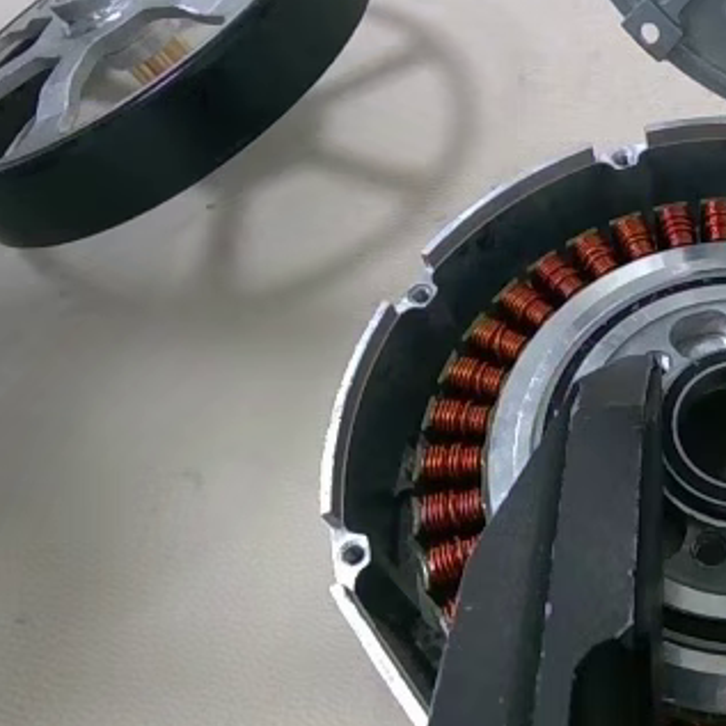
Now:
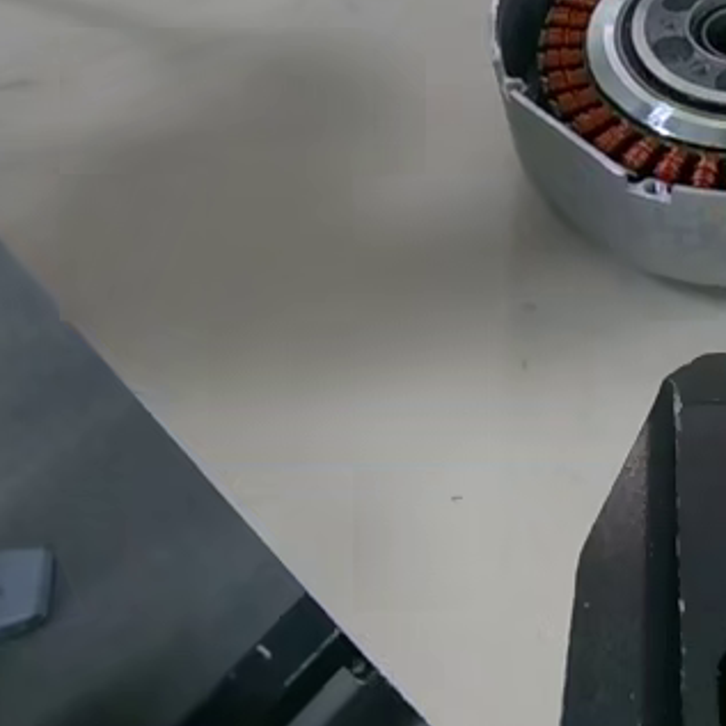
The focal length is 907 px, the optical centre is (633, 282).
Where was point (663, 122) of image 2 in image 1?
hidden
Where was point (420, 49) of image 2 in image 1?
[298, 335]
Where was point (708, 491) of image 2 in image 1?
on the gripper
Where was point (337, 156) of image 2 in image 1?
[149, 530]
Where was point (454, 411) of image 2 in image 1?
out of view
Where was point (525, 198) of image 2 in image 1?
hidden
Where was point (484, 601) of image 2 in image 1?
out of view
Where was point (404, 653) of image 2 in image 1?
out of view
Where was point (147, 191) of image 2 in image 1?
out of view
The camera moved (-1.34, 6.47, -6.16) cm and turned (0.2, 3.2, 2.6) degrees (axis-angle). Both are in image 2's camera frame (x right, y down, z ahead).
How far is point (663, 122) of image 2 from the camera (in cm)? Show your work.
Match in image 1: hidden, so can't triangulate
Depth: about 15.8 cm
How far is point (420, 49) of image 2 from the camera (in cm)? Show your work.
Match in image 1: (298, 335)
Lens distortion: small
Corrected for the turn = (298, 335) rotated by (-0.2, -3.2, -2.6) degrees = (242, 356)
Shift in y = 356 - 49 = 307 px
Pixels from centre = 356 - 282 = 74 px
Depth = (focal length * move down - pixels from centre * move ahead) / shift = (907 * 6.47 - 74 * (-6.16)) / 307 = (5868.29 - (-455.84)) / 307 = 6324.13 / 307 = 20.6 cm
